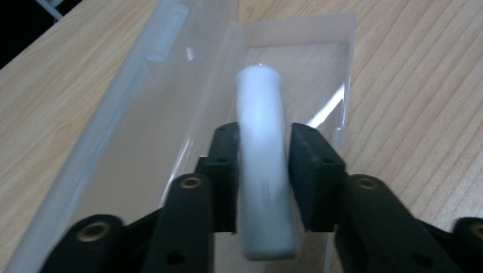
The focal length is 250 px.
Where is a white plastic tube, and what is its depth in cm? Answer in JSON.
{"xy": [269, 234], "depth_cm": 7.6}
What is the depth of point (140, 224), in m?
0.066
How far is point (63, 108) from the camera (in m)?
0.215
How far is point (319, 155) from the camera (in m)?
0.075
